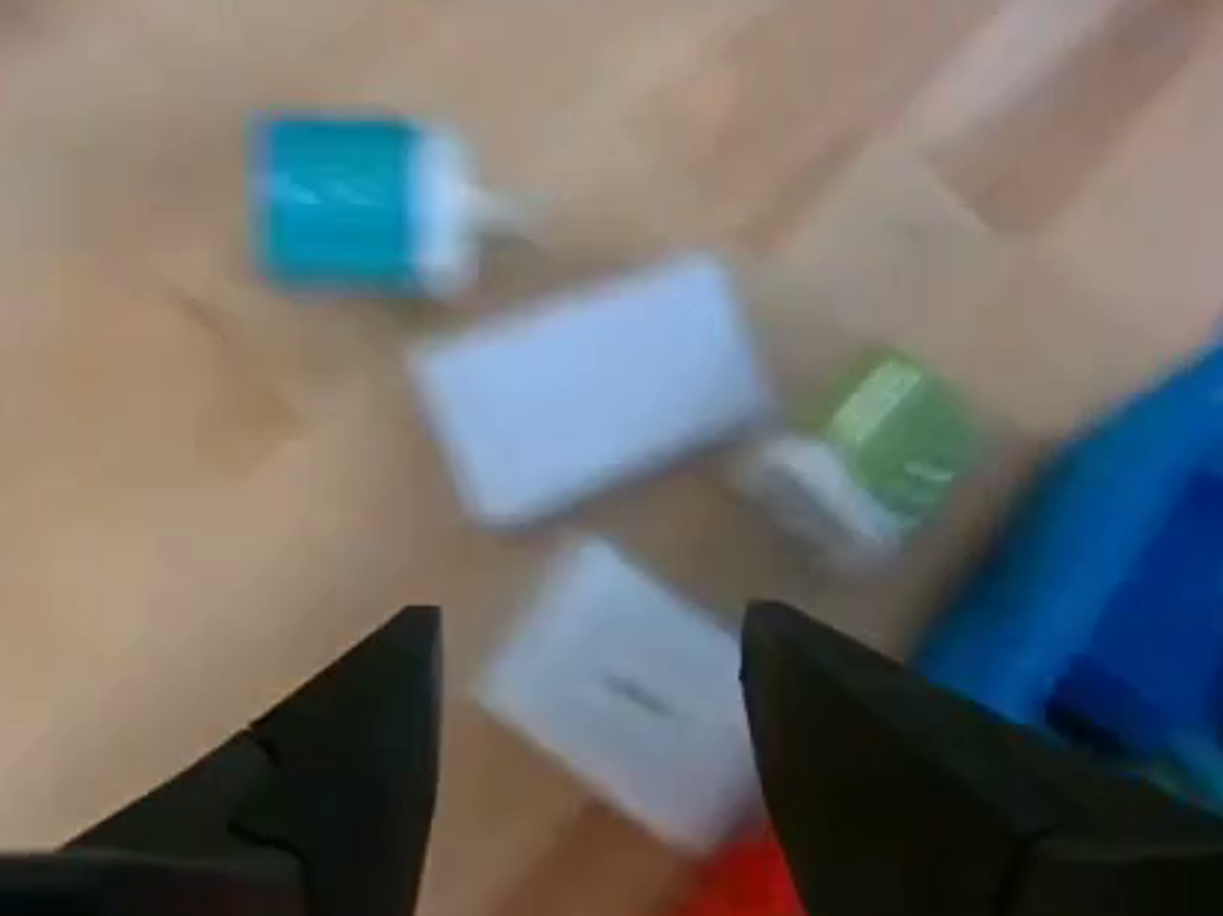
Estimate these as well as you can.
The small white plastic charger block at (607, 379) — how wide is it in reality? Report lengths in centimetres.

around 3.6 centimetres

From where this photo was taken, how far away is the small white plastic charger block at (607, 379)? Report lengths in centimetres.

around 18.2 centimetres

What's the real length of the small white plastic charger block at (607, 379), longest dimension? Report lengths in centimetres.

around 6.4 centimetres

